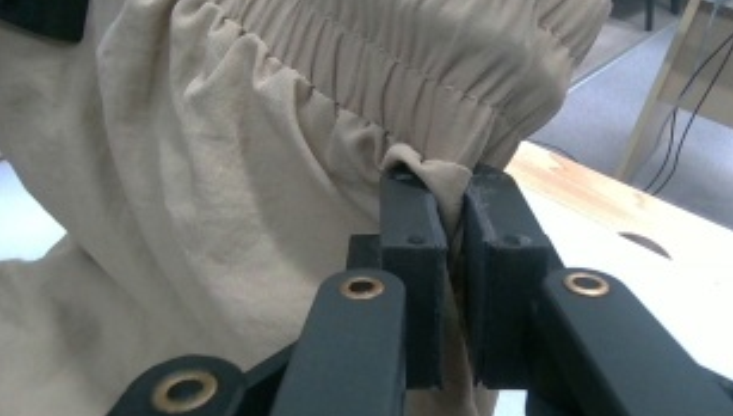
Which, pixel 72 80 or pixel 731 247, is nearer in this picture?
pixel 72 80

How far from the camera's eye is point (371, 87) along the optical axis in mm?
113

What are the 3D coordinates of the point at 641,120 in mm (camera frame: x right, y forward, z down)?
(773, 1408, -246)

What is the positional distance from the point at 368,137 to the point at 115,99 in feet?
0.29

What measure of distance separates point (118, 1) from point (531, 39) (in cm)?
12.7

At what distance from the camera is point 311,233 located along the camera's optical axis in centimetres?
12.8

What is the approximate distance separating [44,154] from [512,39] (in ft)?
0.57

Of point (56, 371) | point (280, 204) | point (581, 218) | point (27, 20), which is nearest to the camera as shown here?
point (280, 204)

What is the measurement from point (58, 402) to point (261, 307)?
0.480 ft

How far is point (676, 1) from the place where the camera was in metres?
3.25

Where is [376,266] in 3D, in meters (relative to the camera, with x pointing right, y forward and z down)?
(0.002, 0.093, 0.010)

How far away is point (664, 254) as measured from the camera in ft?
1.16

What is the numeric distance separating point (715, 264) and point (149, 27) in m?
0.38

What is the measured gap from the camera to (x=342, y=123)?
0.382 feet

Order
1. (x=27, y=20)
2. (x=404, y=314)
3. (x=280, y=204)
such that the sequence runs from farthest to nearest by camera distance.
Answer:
1. (x=27, y=20)
2. (x=280, y=204)
3. (x=404, y=314)

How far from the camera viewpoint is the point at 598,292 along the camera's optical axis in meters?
0.07

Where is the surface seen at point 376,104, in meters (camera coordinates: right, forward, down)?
(0.002, 0.113, -0.022)

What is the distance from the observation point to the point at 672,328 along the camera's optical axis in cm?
27.6

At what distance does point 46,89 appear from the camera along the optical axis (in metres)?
0.19

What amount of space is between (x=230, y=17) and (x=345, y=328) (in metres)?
0.10

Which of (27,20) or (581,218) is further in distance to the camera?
(581,218)

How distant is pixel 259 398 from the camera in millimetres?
64

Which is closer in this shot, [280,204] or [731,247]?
[280,204]
